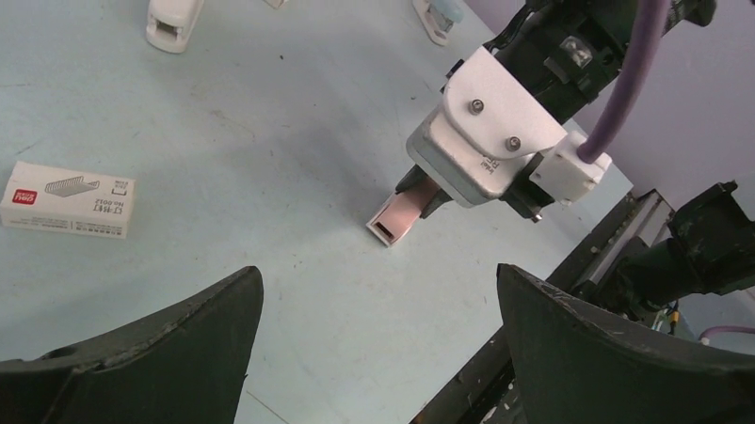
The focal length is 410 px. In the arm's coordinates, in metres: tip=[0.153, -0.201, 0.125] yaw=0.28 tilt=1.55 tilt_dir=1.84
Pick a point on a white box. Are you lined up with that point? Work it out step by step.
White box: pixel (57, 199)
Where the gripper would land if it went straight down: (279, 372)
Offset right in the picture ≈ -0.136 m
Offset up in the picture ≈ 0.063 m
Picture right, in the arm's axes = (cos(yaw), sin(yaw)) = (cos(0.28), sin(0.28)) = (0.961, 0.276)
Picture up, in the arm's axes = (-sin(yaw), cos(yaw)) = (-0.276, 0.961)
Move = offset right * picture right + offset up * picture up = -0.136 * (0.961, 0.276) + 0.063 * (-0.276, 0.961) = (-0.148, 0.023) m
Target = tip + move = (0.153, -0.201) + (-0.148, 0.023) = (0.005, -0.178) m
Distance to move = sqrt((-0.148)^2 + 0.023^2) = 0.150 m
Lined up (within 0.02 m)? 0.150 >= 0.02, so no
